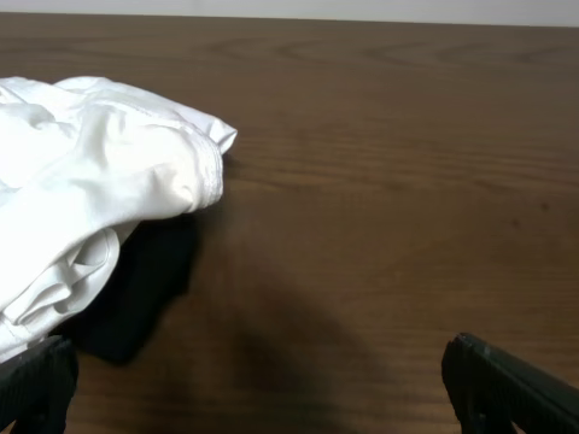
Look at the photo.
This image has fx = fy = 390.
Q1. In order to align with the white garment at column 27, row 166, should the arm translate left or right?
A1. Left, no doubt.

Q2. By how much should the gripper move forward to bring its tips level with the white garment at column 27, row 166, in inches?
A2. 5.1 in from the fingertips.

